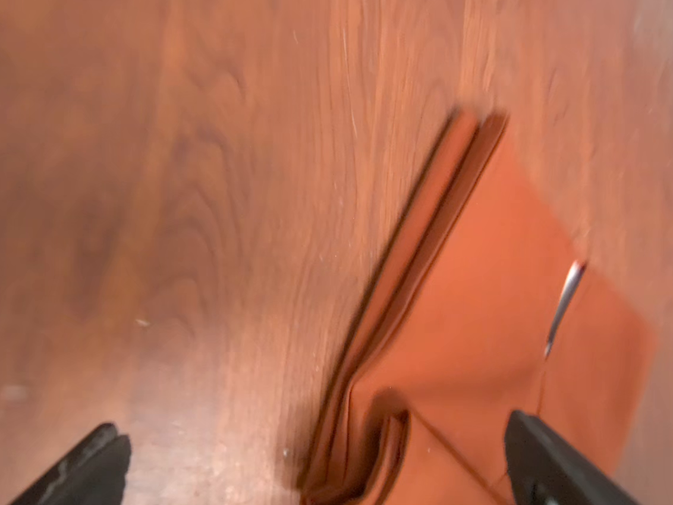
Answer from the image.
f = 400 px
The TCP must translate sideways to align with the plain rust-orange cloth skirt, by seven centimetres right.
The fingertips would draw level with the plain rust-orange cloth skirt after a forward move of ten centimetres.
